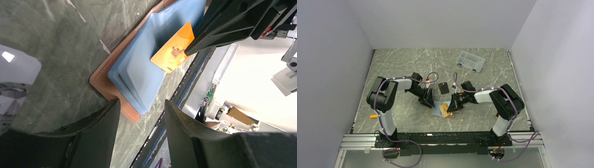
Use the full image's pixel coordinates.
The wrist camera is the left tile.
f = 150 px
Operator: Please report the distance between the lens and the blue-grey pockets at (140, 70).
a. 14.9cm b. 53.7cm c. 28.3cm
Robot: a
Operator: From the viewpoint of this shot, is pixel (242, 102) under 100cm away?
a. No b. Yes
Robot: a
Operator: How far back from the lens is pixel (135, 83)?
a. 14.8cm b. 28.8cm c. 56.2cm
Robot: a
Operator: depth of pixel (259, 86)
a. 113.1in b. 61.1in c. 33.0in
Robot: b
